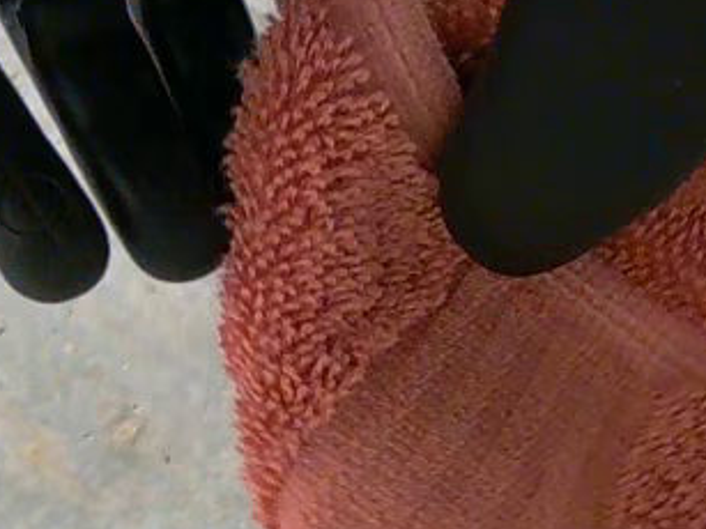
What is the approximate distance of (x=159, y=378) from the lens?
63.3 centimetres

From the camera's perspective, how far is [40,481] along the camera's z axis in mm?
604

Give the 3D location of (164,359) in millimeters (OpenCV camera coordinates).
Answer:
(-135, 68, 636)

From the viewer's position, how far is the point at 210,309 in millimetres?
648

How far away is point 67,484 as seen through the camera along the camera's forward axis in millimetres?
609

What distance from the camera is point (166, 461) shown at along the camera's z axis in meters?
0.627

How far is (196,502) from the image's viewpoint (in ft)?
2.061

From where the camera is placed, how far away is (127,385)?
62.7 centimetres

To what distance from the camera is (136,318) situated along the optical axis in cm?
63.5

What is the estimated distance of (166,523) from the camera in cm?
62.1
